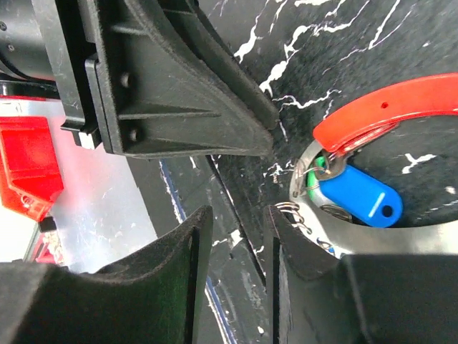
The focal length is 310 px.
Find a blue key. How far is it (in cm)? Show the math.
Pixel: (353, 190)
Edge pixels: (335, 177), (398, 219)
Size in the image = sqrt((398 - 335)^2 + (219 - 177)^2) = 76 px
Physical size: about 3.8 cm
Distance = focal length * physical size / size in the image = 310 * 3.8 / 76 = 15.5 cm
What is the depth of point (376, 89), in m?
0.159
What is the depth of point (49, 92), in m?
0.259
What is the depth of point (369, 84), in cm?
16.1
